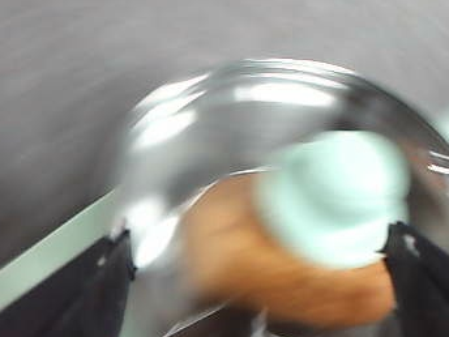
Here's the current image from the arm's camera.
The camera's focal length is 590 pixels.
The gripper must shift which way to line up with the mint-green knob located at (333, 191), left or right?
Right
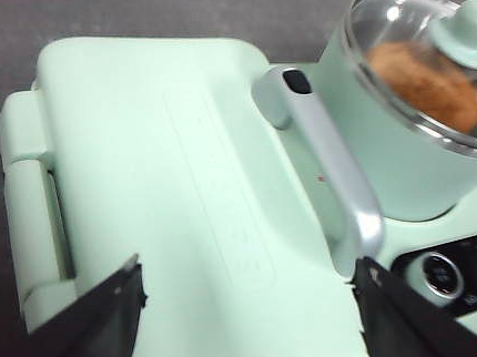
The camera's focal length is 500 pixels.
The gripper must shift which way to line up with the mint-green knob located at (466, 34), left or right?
Right
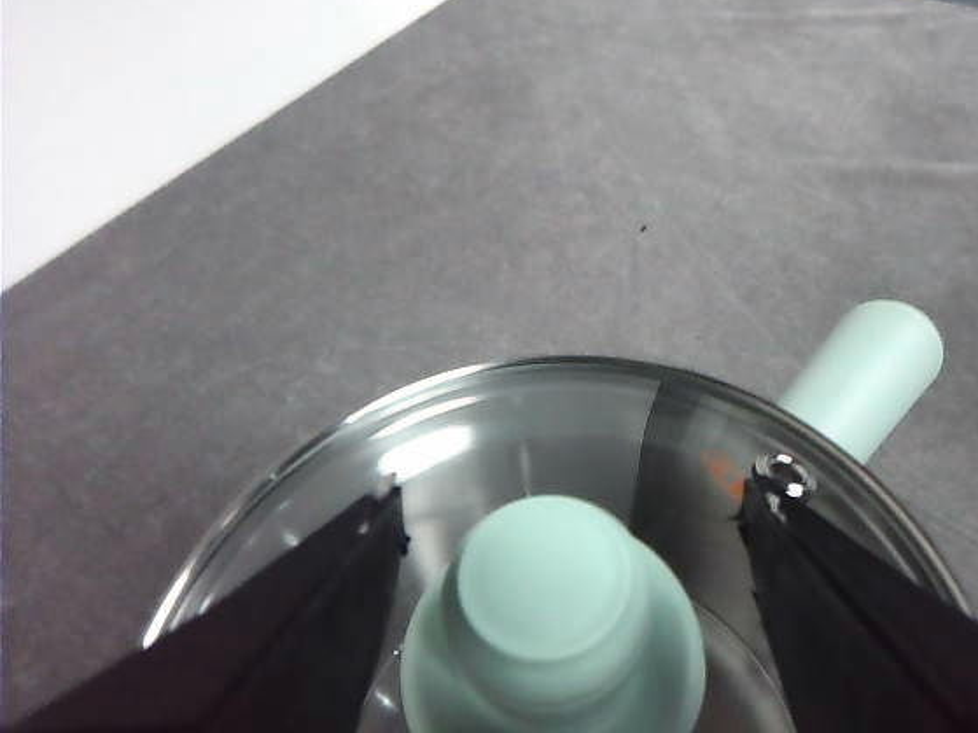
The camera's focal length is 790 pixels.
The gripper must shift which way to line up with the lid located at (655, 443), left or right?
Right
